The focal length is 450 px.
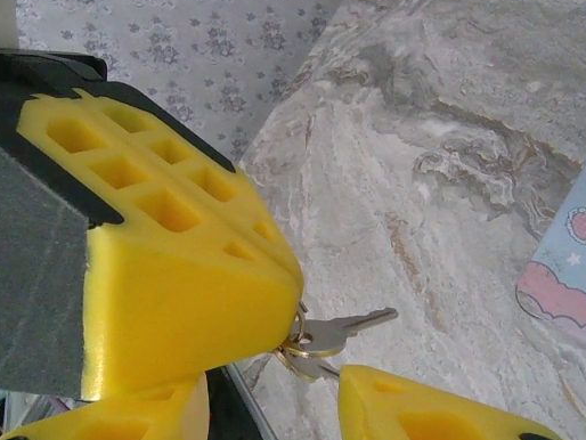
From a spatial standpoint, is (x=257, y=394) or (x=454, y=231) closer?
(x=454, y=231)

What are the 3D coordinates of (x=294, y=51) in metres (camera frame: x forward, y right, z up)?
(0.719, 0.002, 0.272)

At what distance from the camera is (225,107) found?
0.701 metres

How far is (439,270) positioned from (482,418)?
0.293 meters

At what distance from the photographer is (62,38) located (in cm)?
56.0

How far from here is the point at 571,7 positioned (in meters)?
0.366

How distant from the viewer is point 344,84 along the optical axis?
54.7 cm

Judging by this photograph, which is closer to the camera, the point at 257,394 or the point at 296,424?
the point at 296,424

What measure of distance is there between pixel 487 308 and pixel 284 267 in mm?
270

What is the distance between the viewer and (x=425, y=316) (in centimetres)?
34.2

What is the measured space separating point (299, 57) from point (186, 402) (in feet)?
2.355

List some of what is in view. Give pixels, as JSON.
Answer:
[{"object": "small ring", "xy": [295, 348]}]

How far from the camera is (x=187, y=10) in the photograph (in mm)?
621

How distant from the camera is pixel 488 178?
35.4 centimetres

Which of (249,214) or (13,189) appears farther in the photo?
(249,214)

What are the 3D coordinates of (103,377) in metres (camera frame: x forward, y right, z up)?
(0.073, -0.032, -0.027)

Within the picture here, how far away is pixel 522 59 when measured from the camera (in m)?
0.378

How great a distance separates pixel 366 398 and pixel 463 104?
380 mm
